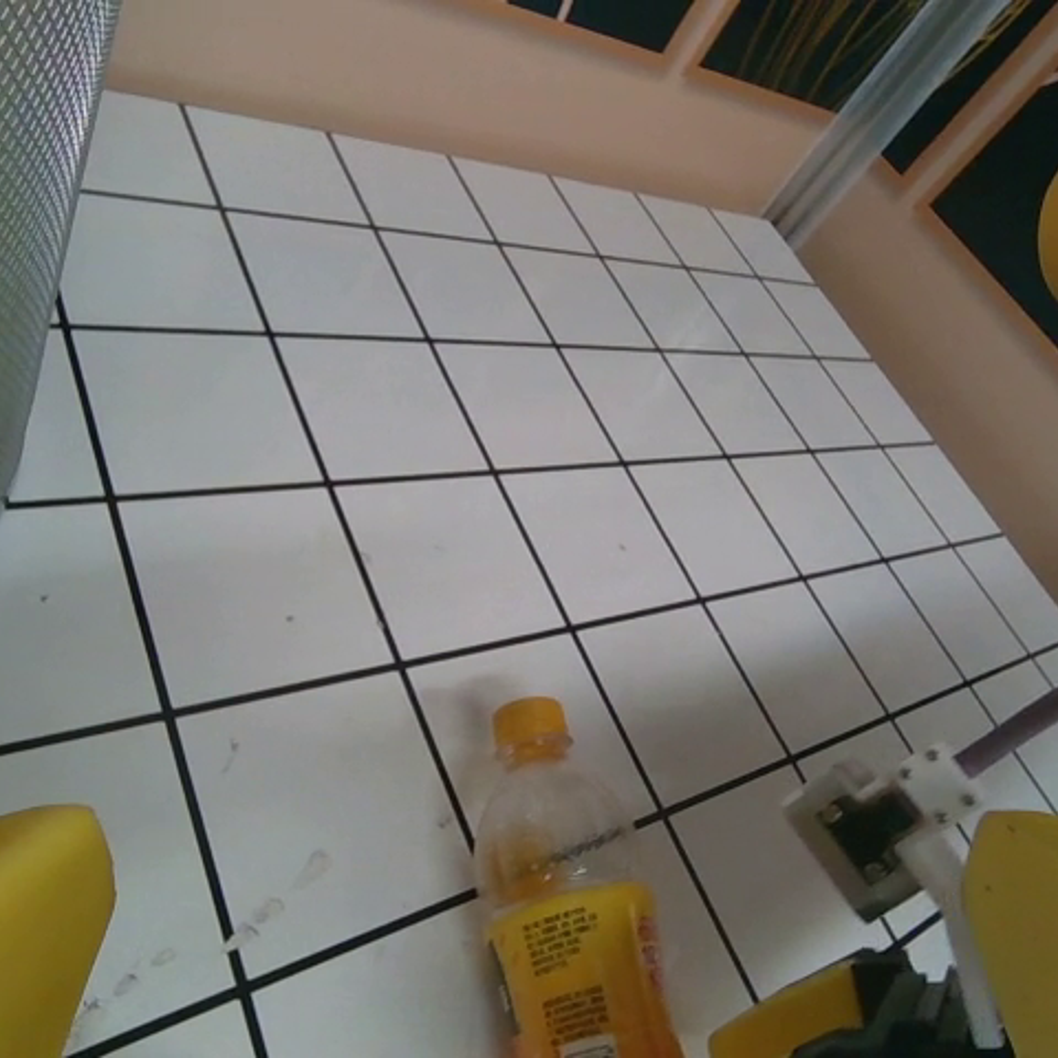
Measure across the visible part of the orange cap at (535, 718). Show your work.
Physical size ~ 2.8 cm
Opposite edges: (494, 726), (562, 714)
Size in the image = sqrt((562 - 494)**2 + (726 - 714)**2) = 69 px
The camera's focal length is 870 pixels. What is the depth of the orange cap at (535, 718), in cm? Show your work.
Distance = focal length * physical size / size in the image = 870 * 2.8 / 69 = 35.3 cm
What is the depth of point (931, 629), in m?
0.604
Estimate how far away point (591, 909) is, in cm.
29.2
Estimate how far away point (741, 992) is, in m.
0.371
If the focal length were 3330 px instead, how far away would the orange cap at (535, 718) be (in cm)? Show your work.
Distance = focal length * physical size / size in the image = 3330 * 2.8 / 69 = 135.1 cm
